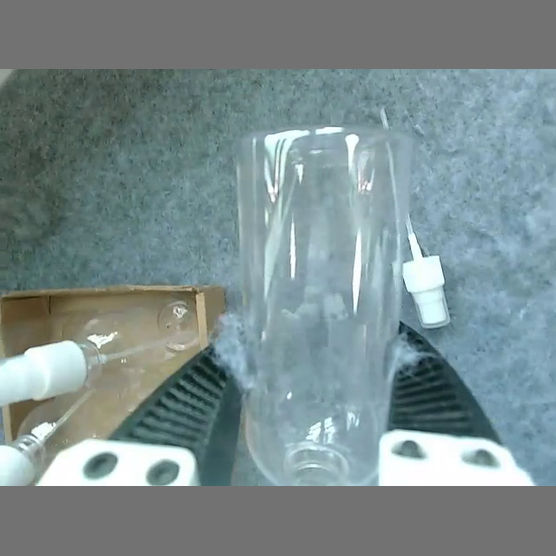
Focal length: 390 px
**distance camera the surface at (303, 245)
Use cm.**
10.7

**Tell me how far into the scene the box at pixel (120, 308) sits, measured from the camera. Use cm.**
28.8

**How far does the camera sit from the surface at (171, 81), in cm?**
27.2

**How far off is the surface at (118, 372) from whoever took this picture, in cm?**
29.3

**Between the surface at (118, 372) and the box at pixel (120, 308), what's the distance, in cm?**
4.8

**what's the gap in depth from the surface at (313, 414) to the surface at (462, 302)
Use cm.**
12.1

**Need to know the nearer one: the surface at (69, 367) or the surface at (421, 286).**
surface at (69, 367)

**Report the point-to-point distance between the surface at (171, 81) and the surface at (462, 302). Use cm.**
24.2

